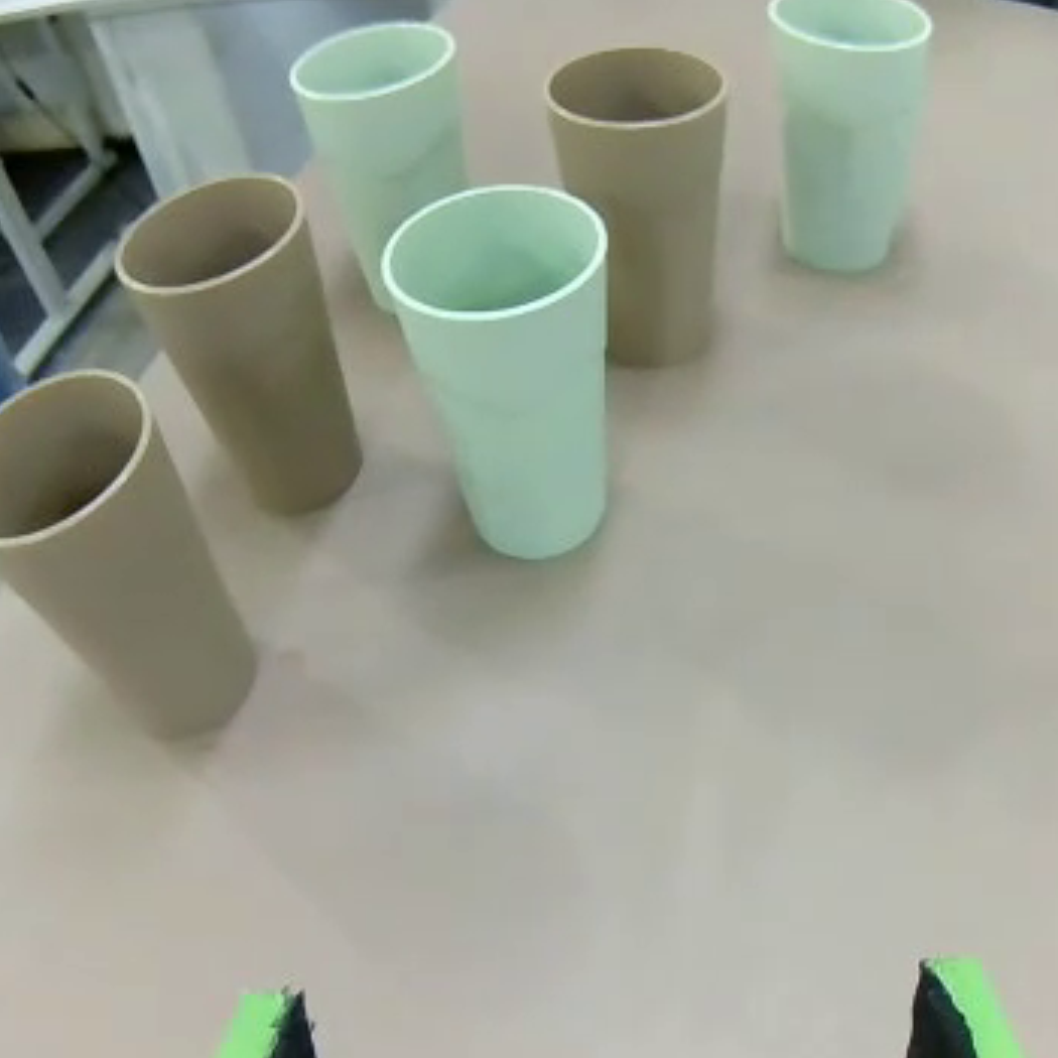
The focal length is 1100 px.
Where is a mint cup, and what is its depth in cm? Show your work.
Location: (494, 276)
Opposite edges: (421, 373), (603, 373)
Apparent span = 603 - 421 = 182 px
Real span ≈ 7.3 cm
Depth = focal length · real span / apparent span = 1100 · 7.3 / 182 = 44.1 cm
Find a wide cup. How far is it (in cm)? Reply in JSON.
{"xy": [179, 657], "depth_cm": 44.9}
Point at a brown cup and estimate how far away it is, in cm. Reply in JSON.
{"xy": [267, 340], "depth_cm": 45.8}
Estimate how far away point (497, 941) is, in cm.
42.8
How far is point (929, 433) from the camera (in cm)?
53.8
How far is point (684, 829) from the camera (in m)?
0.443
